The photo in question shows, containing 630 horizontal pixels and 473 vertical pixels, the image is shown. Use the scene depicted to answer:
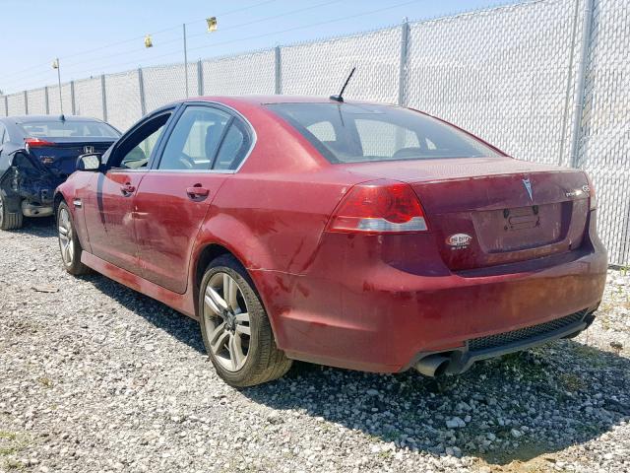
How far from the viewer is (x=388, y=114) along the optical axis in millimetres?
3682

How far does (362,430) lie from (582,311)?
130 centimetres

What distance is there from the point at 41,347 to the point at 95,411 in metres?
1.10

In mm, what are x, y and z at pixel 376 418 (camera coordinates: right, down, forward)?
(305, 900, 2912)

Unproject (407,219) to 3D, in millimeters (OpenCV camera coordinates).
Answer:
(385, -72, 2455)

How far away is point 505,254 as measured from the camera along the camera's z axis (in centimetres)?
264

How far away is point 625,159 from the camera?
5.83 meters

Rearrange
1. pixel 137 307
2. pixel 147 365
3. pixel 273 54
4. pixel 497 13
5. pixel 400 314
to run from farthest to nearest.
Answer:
pixel 273 54
pixel 497 13
pixel 137 307
pixel 147 365
pixel 400 314

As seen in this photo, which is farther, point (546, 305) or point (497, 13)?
point (497, 13)

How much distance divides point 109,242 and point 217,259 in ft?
5.61

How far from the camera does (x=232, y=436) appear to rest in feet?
9.21

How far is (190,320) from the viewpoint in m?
4.43

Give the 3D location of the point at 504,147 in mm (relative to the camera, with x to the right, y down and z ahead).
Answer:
(2217, -1042, 6871)

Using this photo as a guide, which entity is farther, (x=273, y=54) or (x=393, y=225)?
(x=273, y=54)

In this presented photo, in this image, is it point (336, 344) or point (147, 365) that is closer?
point (336, 344)

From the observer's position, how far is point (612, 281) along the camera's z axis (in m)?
5.52

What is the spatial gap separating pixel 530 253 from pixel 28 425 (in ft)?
8.42

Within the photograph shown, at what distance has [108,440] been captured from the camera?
2.76m

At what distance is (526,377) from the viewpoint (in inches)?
131

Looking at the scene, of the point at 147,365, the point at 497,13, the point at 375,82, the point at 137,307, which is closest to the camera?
the point at 147,365

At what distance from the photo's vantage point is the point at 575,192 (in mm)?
2943

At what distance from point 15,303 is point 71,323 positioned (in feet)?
2.67

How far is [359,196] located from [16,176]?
22.5 feet
